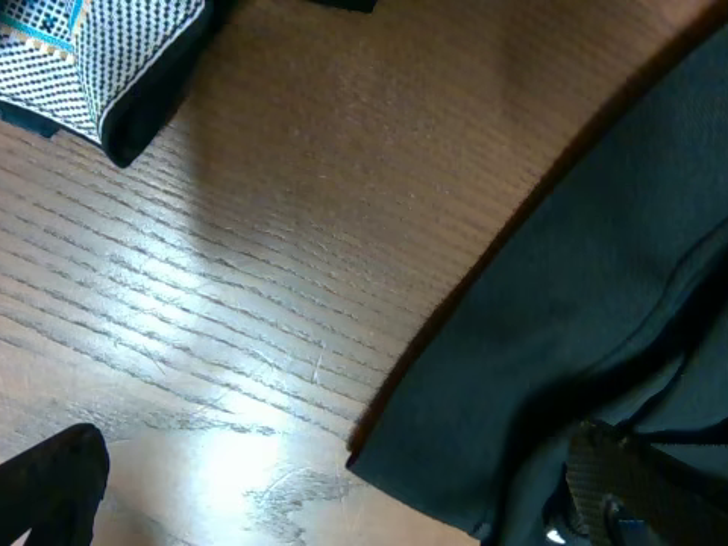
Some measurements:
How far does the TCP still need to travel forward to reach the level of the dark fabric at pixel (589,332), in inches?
Approximately 3.3 inches.
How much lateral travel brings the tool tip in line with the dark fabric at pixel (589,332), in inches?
Right 3.7 inches.
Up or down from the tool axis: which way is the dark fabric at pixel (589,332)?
Down.
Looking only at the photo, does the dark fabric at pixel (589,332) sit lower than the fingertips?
No.
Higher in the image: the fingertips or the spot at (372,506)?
The fingertips.
